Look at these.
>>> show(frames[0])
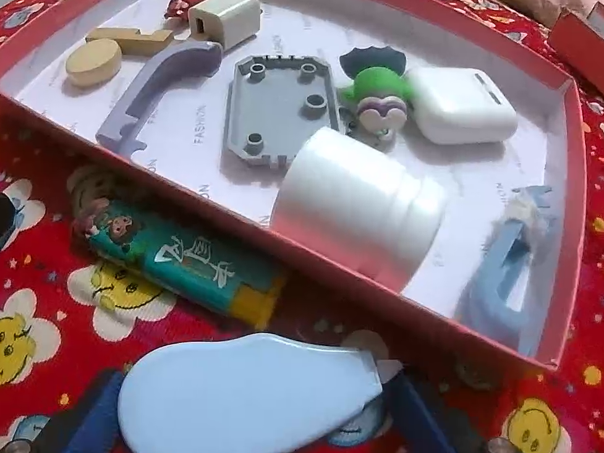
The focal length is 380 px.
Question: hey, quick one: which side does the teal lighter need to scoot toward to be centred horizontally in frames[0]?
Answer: Right

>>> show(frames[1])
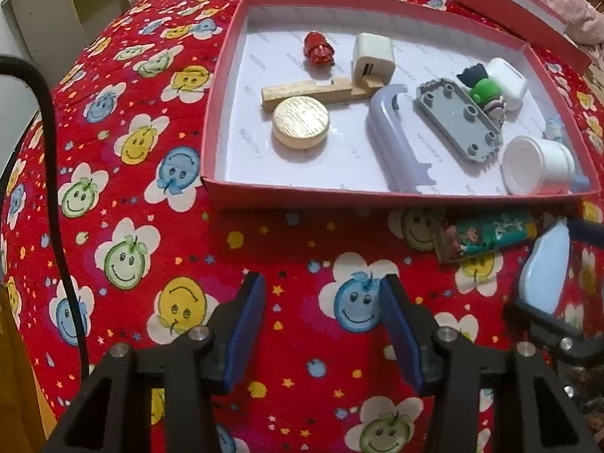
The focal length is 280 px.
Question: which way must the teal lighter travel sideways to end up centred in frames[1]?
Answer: Left

